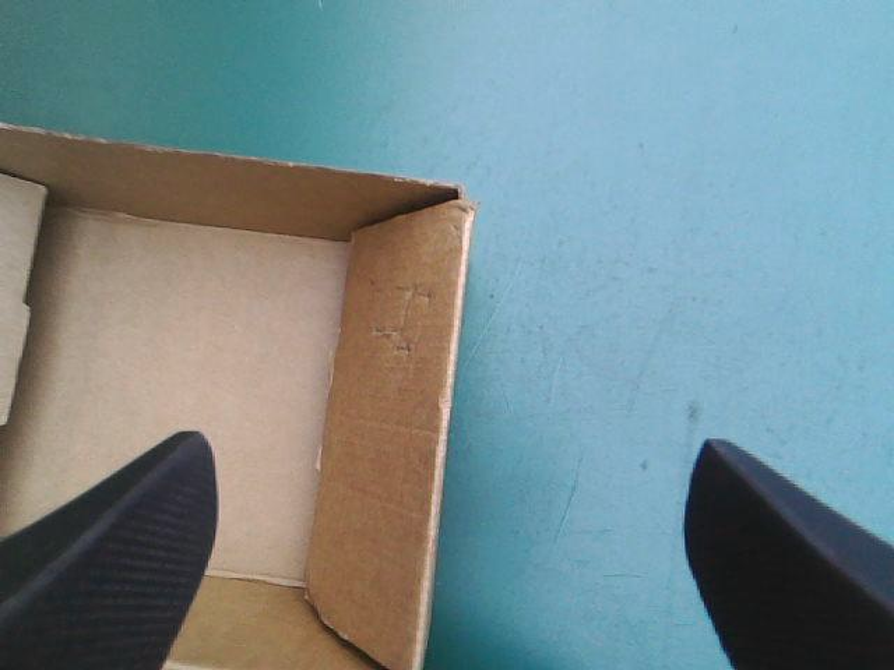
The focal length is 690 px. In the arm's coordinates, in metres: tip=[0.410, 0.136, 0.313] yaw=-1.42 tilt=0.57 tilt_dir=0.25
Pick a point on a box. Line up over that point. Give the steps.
Box: at (266, 306)
Where the gripper would land: (472, 458)
Error right in the image ≈ -0.108 m
Error up in the image ≈ 0.074 m
Image right, in the arm's axes = (cos(yaw), sin(yaw)) = (cos(-1.42), sin(-1.42)) = (0.150, -0.989)
Image up, in the arm's axes = (-sin(yaw), cos(yaw)) = (0.989, 0.150)
Move = error right × image right + error up × image up = -0.108 × (0.150, -0.989) + 0.074 × (0.989, 0.150) = (0.057, 0.118) m
New position = tip + move = (0.410, 0.136) + (0.057, 0.118) = (0.467, 0.254) m
Length of the move = √(0.057² + 0.118²) = 0.131 m
Lined up to begin with (within 0.02 m)? 0.131 ≥ 0.02, so no
